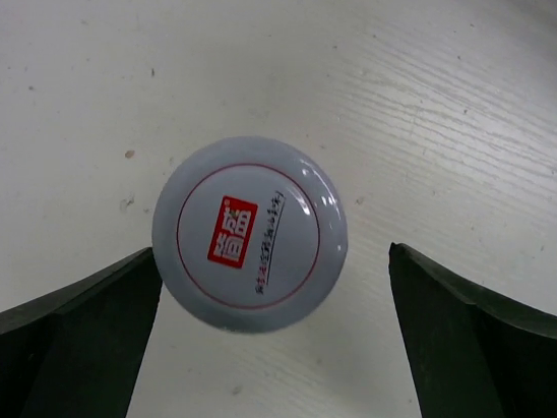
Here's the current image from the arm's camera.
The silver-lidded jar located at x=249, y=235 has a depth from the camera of 5 inches.
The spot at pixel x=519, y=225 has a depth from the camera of 8 inches.
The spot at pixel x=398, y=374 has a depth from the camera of 8 inches.
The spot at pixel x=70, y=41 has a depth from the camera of 9 inches.
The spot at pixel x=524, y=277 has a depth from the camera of 8 inches.
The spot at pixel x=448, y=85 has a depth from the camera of 8 inches.
